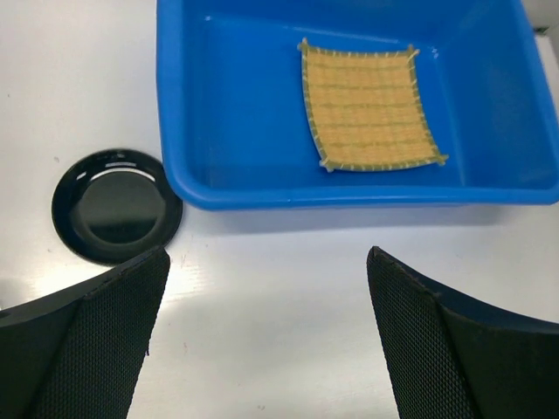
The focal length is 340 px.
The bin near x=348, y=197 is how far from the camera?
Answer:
Approximately 35.6 centimetres.
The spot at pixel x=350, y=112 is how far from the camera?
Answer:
Approximately 55.0 centimetres.
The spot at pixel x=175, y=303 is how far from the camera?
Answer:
Approximately 42.4 centimetres.
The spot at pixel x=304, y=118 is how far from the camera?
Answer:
Approximately 53.2 centimetres.
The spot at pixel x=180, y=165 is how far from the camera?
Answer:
Approximately 32.0 centimetres.
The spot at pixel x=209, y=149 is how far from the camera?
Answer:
Approximately 48.1 centimetres.
